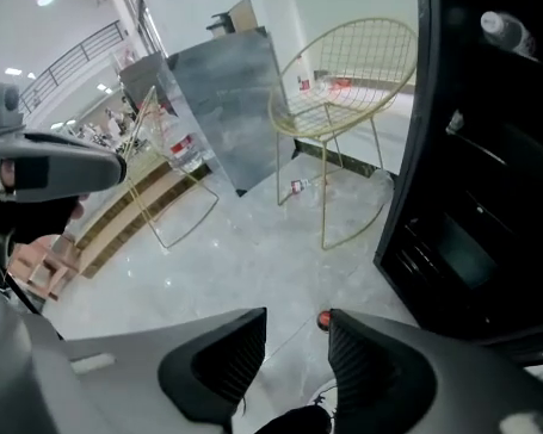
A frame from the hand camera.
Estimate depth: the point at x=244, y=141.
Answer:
roughly 971 mm
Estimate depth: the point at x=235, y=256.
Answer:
roughly 850 mm
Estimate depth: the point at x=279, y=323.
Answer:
roughly 590 mm
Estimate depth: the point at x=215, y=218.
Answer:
roughly 1081 mm
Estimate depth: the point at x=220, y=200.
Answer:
roughly 1184 mm
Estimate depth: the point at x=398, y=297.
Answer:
roughly 505 mm
